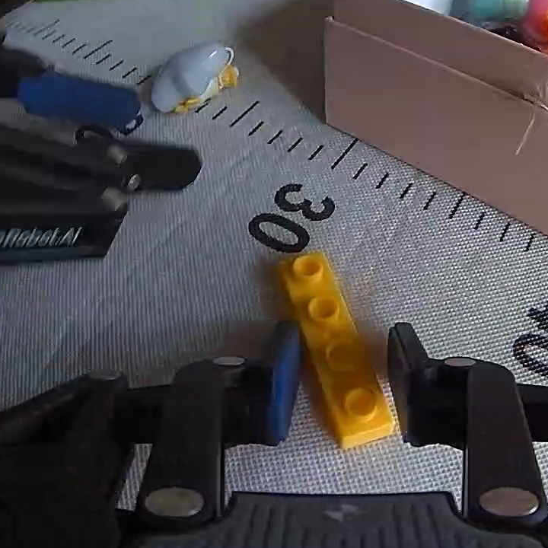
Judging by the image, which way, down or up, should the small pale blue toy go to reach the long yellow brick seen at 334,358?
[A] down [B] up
[A]
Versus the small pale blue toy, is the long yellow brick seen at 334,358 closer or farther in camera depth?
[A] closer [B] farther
[A]
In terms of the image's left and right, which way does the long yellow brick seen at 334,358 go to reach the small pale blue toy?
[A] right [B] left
[B]
